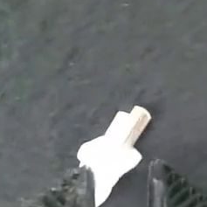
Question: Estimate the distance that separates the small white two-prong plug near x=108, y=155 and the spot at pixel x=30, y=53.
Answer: ~4.1 cm

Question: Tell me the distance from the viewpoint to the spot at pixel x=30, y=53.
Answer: ~12.7 cm

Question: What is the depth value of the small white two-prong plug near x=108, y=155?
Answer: ~12.8 cm

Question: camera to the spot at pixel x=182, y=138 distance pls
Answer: ~13.4 cm

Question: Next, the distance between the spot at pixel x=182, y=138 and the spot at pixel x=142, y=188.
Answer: ~2.3 cm

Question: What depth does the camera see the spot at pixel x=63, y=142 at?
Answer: ~13.4 cm

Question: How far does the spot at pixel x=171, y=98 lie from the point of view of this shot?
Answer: ~13.1 cm

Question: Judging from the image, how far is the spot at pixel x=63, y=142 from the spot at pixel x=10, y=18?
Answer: ~4.3 cm

